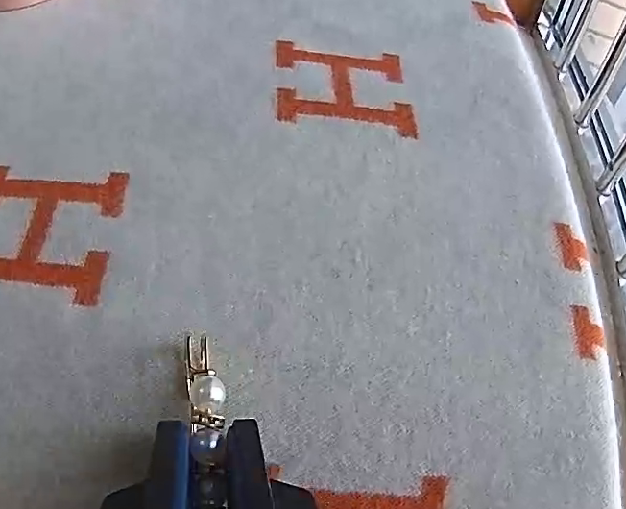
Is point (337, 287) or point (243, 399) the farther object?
point (337, 287)

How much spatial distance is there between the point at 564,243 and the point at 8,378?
16.6 centimetres

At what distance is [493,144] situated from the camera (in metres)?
0.197

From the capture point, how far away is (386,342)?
150 millimetres

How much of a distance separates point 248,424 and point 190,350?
0.108 feet

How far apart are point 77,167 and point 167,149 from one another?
28 millimetres

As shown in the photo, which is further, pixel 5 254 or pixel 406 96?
pixel 406 96

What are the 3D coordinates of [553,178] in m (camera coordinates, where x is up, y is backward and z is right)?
(0.027, -0.193, 0.084)

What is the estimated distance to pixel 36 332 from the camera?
138 mm

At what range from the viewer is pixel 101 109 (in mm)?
183

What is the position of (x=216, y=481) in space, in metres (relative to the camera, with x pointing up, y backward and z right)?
(-0.046, -0.111, -0.018)

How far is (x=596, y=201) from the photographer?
67.3 cm

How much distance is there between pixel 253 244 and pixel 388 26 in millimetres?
122

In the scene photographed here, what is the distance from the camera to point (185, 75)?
0.197 m

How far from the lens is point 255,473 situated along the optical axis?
97 millimetres

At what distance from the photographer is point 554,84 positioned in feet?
2.668

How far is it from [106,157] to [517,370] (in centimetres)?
13.5

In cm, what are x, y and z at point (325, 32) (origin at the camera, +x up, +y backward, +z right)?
(8.6, -22.0, 0.7)

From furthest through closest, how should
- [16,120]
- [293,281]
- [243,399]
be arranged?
[16,120] > [293,281] > [243,399]

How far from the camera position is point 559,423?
144 mm

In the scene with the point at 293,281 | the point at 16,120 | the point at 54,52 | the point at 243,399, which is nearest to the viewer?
the point at 243,399

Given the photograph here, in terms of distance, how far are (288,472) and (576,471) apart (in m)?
0.076

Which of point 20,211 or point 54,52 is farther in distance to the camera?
point 54,52
